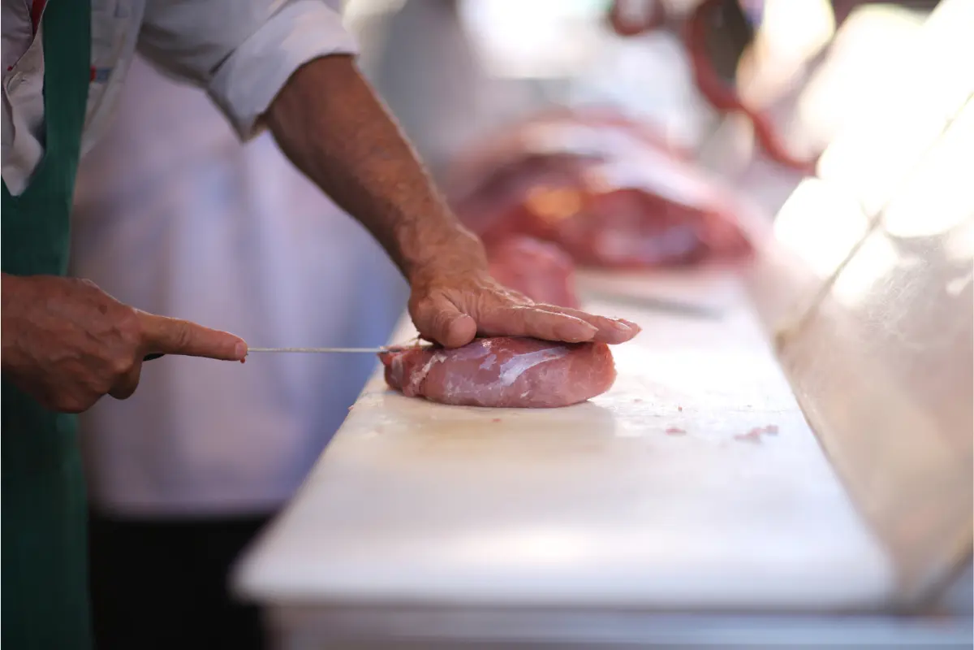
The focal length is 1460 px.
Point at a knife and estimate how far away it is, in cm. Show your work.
Location: (300, 350)
Endpoints: (142, 357), (395, 346)
Apparent size = √((395 - 142)² + (357 - 346)²) = 253 px
Physical size ≈ 19.3 cm
Depth = focal length · physical size / apparent size = 1460 · 19.3 / 253 = 111.4 cm
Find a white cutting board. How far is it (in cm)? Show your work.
Location: (583, 494)
Endpoints: (266, 533), (836, 479)
Apparent size = √((836 - 266)² + (533 - 479)²) = 573 px
Physical size ≈ 37.9 cm
Depth = focal length · physical size / apparent size = 1460 · 37.9 / 573 = 96.6 cm
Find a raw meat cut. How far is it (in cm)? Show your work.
Location: (596, 192)
Endpoints: (453, 166), (736, 218)
Apparent size = √((736 - 453)² + (218 - 166)²) = 288 px
Physical size ≈ 38.3 cm
Depth = focal length · physical size / apparent size = 1460 · 38.3 / 288 = 194.2 cm
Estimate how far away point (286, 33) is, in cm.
138.3
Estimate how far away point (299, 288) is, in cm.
208.9
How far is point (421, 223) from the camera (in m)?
1.317
